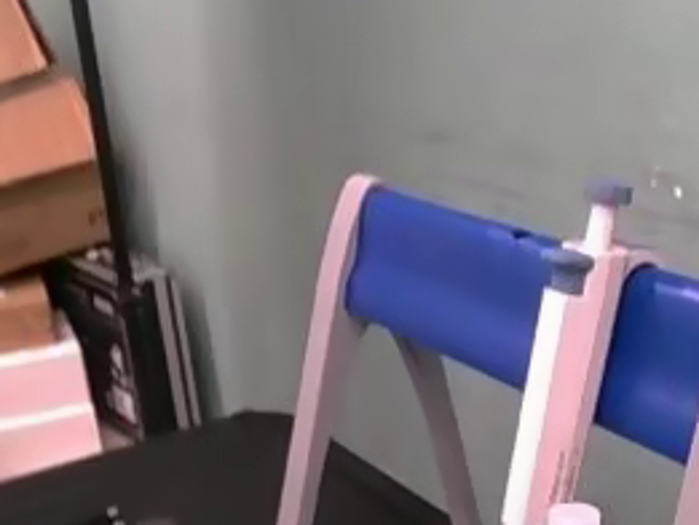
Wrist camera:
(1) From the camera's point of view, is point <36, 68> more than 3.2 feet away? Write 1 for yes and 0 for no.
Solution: 1
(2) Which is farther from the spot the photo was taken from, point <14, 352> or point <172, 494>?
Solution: Depth comparison of point <14, 352> and point <172, 494>: the farther is point <14, 352>.
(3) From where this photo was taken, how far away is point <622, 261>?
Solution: Seen from the camera, point <622, 261> lies at a depth of 1.3 feet.
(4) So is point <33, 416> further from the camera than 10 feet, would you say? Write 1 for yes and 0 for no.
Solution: 0
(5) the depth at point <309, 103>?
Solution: The distance between the lens and point <309, 103> is 4.5 feet.
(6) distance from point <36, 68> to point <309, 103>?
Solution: Going straight from point <36, 68> to point <309, 103> covers 2.1 feet.
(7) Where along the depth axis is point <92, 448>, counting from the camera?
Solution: The distance from the camera to point <92, 448> is 5.9 feet.
